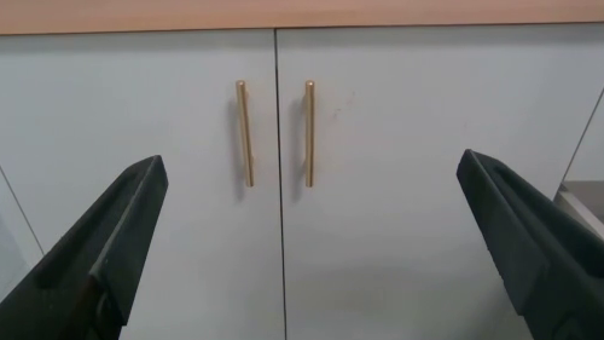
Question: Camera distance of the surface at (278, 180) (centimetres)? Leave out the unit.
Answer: 56.5

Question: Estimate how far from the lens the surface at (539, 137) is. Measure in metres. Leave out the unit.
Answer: 0.534

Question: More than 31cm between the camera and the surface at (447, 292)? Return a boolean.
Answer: true

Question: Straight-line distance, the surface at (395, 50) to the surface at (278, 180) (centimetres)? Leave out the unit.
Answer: 23.3

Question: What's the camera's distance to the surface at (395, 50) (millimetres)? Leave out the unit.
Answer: 460

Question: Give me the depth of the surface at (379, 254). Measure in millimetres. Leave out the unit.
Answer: 654

